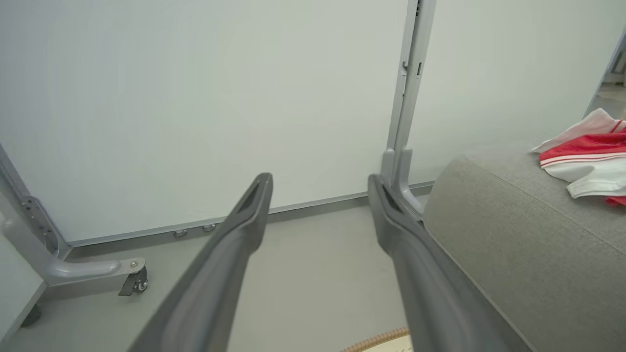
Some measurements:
Depth-wise, the white wall at [195, 98] or the seat at [513, 234]: which comes first?
[a] the seat
[b] the white wall
Answer:
[a]
Determine the distance from the seat at [513, 234] to the white wall at [195, 98].
[a] 35.5 centimetres
[b] 69.7 centimetres
Answer:
[b]
Tell me which of the point at [493, 231] and the point at [358, 282] is more distant from the lens.
[a] the point at [358, 282]
[b] the point at [493, 231]
Answer:
[a]
What's the range from the camera to the point at [533, 127]?
[a] 202.1 centimetres
[b] 94.9 centimetres
[c] 44.6 centimetres
[d] 20.9 centimetres
Answer:
[b]
Less than 31 centimetres from the camera: is that where the point at [188, 80] is?
[a] No
[b] Yes
Answer:
[a]
What is the distance between the camera and the point at [301, 63]?
[a] 58.4 centimetres
[b] 29.3 centimetres
Answer:
[a]
Measure how far the point at [493, 231] and the point at [358, 282] are from each other.
[a] 17.6 centimetres
[b] 33.4 centimetres
[c] 63.1 centimetres
Answer:
[b]
